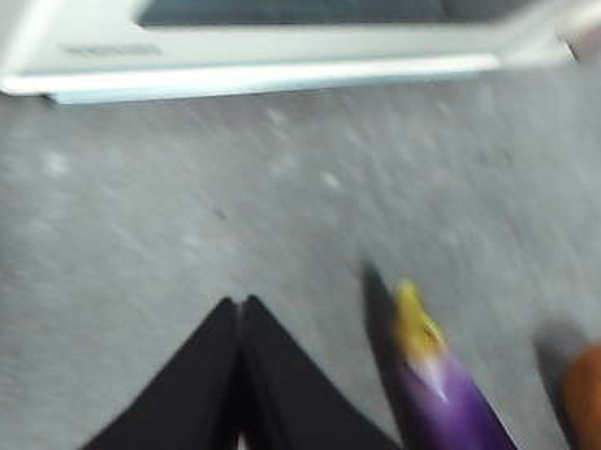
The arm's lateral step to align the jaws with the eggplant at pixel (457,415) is 9.8 cm to the right.
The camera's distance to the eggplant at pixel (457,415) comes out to 34.1 cm.
